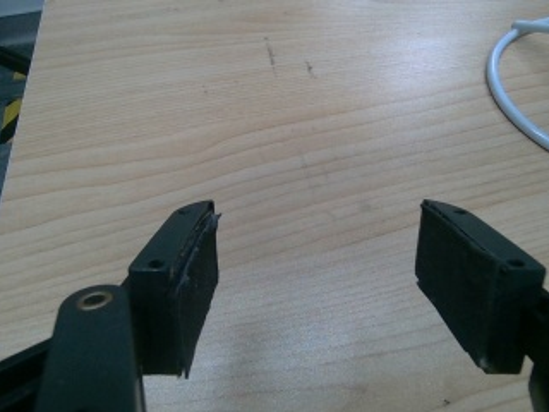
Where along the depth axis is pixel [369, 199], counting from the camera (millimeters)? 167 millimeters from the camera.
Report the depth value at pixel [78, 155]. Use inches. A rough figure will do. That's 7 inches.
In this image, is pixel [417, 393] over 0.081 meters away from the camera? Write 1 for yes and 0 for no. 1
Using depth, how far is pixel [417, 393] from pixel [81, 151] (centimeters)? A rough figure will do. Looks like 18 centimeters.
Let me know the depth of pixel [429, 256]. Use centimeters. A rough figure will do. 10 centimeters, roughly.
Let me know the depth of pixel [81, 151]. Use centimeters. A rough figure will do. About 19 centimeters from the camera.
